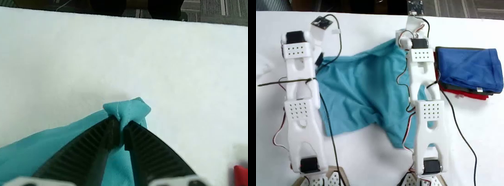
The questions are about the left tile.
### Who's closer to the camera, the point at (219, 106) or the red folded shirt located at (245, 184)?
The red folded shirt located at (245, 184), it seems.

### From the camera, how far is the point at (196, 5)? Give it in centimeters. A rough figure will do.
That's 116 cm.

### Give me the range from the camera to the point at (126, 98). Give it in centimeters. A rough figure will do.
I'd estimate 21 cm.

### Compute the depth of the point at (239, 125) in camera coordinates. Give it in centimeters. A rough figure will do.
19 cm, roughly.

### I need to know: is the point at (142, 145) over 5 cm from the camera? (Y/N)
Y.

